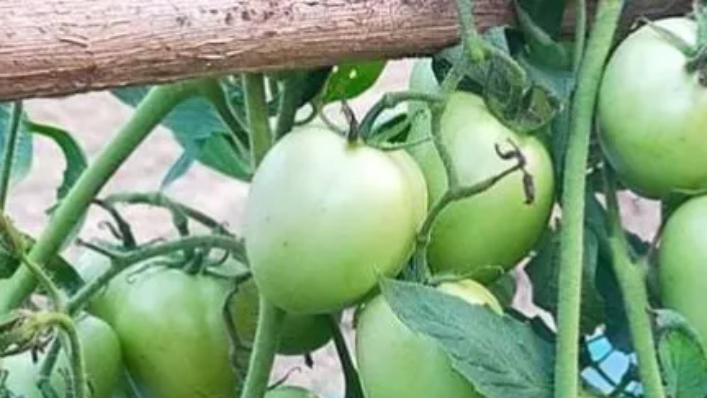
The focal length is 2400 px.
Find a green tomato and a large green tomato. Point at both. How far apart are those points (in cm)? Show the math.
Green tomato: pixel (491, 210), depth: about 76.4 cm
Large green tomato: pixel (329, 218), depth: about 72.4 cm
Gap across the image: about 5.1 cm
Depth gap = 76.4 - 72.4 = 4.0 cm
Straight-line distance = sqrt(gap across the image^2 + depth gap^2) = sqrt(5.1^2 + 4.0^2) = 6.5 cm
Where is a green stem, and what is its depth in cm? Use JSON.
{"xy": [652, 385], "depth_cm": 73.5}
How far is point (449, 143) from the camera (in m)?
0.766
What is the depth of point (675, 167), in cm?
76.0
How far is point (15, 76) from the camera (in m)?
0.690
